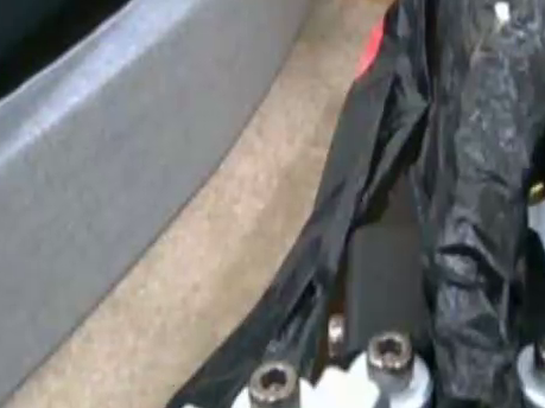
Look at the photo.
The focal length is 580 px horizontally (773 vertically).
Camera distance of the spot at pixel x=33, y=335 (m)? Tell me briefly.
I'd estimate 0.573 m.
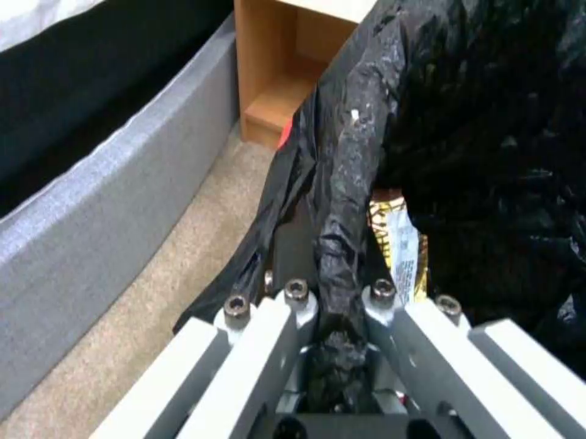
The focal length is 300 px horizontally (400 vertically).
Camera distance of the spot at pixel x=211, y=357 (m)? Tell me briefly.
I'd estimate 0.078 m.
